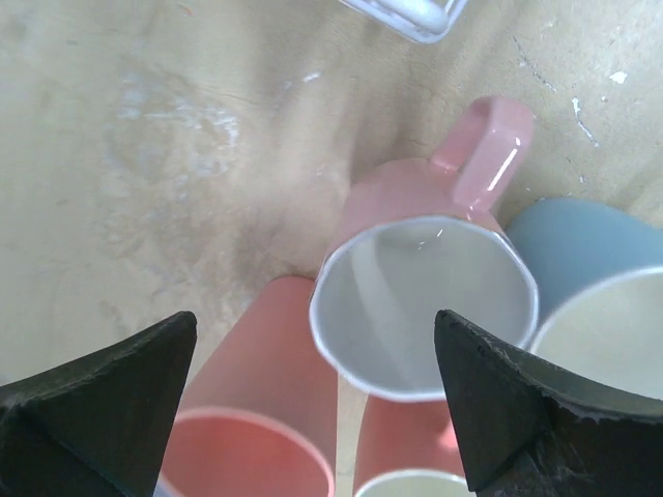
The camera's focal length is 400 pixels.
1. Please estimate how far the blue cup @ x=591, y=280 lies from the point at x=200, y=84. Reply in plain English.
The blue cup @ x=591, y=280 and the point at x=200, y=84 sit about 218 mm from each other.
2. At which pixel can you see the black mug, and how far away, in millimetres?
I can't see the black mug here.
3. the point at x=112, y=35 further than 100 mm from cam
Yep.
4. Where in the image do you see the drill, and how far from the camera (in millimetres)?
I can't spot any drill.
